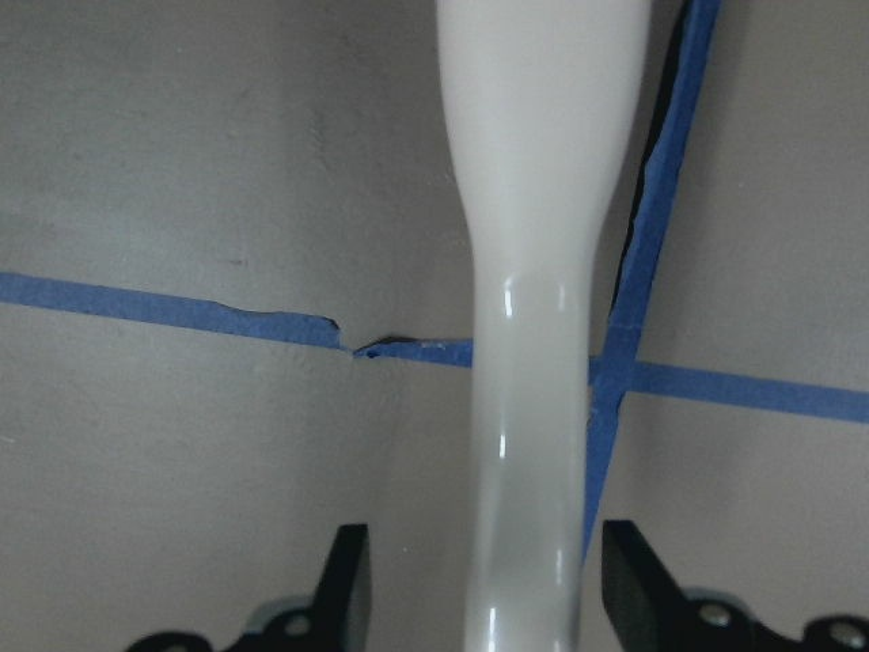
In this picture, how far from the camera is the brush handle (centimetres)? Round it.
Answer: ~11 centimeters
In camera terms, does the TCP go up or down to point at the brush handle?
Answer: up
